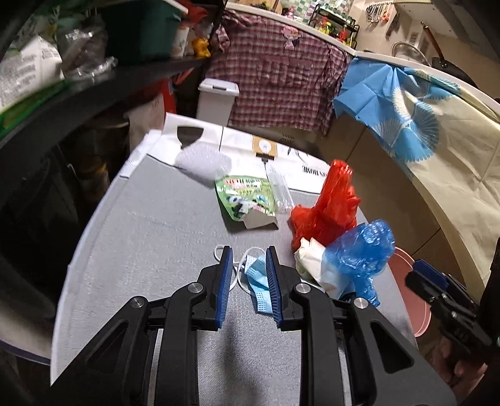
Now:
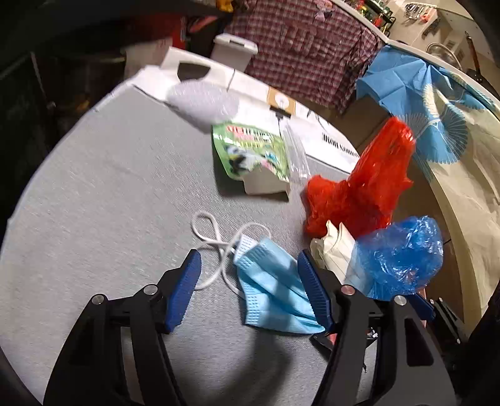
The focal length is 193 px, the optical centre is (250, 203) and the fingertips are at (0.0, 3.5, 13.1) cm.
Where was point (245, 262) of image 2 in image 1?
[251, 271]
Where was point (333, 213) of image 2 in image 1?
[308, 231]
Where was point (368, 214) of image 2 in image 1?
[335, 227]
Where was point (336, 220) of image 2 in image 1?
[311, 236]
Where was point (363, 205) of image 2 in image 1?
[329, 222]
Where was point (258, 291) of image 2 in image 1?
[263, 289]
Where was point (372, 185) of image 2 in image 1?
[329, 208]
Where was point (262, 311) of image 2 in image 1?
[268, 302]
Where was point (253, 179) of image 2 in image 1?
[249, 219]
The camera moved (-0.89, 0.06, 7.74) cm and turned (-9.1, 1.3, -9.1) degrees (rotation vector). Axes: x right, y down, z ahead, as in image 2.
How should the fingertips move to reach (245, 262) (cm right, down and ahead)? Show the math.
In image 1: (251, 271)
Lens distortion: too large to triangulate
Depth ≈ 11.9 cm
Right of the camera ≈ -0.3 cm
Down from the camera ≈ 3.8 cm
Offset = (right, down, depth) − fingertips = (-0.3, 3.8, 11.9) − (0.0, 3.5, 13.1) = (-0.3, 0.3, -1.2) cm
Is that point where the fingertips would close? yes
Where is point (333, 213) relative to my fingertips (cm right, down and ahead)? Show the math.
In image 1: (308, 231)
Lens distortion: too large to triangulate
Depth ≈ 15.5 cm
Right of the camera ≈ 7.2 cm
Down from the camera ≈ 0.8 cm
Offset = (right, down, depth) − fingertips = (7.2, 0.8, 15.5) − (0.0, 3.5, 13.1) = (7.2, -2.7, 2.4) cm
Is that point where the fingertips would close? no
